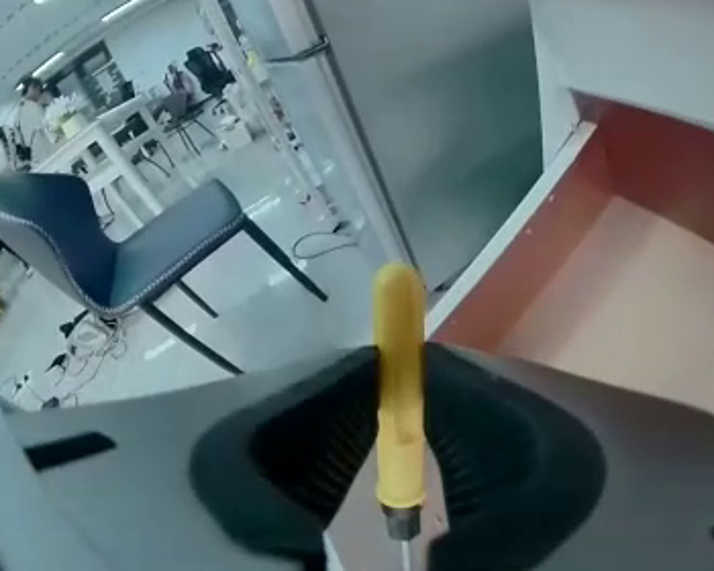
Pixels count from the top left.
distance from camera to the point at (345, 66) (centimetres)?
About 40.8 centimetres
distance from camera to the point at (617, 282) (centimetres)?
About 20.6 centimetres
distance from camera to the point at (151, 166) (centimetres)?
About 337.7 centimetres
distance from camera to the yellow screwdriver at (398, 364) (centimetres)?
About 12.4 centimetres
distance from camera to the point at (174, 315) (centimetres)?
About 130.2 centimetres
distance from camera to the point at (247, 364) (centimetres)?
About 101.3 centimetres
